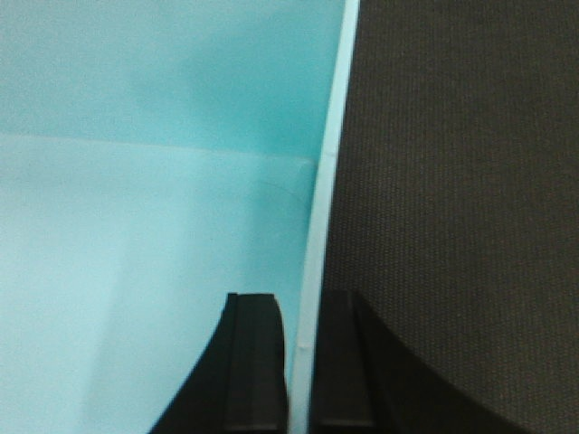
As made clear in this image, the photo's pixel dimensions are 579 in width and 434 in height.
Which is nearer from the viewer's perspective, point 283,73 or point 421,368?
point 421,368

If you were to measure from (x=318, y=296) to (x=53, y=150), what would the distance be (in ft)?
0.626

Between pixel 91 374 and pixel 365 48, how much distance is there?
0.223m

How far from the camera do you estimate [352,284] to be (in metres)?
0.216

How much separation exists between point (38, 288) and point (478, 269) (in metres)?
0.203

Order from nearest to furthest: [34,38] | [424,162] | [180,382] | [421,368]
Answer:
[421,368], [34,38], [180,382], [424,162]

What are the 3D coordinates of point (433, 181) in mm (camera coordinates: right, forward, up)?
(75, 232, 11)

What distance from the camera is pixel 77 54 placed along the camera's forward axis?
0.189m

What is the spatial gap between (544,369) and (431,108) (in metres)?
0.139

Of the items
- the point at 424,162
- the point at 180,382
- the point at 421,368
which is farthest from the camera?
the point at 424,162

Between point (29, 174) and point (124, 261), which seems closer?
point (124, 261)

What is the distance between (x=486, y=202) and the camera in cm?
22.6

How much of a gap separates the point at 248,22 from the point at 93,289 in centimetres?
13.2

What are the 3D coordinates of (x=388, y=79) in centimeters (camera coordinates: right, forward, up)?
(5.7, 25.8, 7.0)

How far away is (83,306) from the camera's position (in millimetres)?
198

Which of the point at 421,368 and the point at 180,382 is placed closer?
the point at 421,368

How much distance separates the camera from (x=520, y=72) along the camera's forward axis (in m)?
0.254

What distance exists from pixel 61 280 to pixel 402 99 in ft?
0.645

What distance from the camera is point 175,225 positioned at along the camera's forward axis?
0.208m

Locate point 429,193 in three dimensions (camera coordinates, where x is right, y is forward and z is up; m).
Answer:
(0.072, 0.230, 0.004)

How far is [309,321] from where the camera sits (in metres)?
0.094

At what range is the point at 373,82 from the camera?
0.258m

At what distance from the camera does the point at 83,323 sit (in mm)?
196
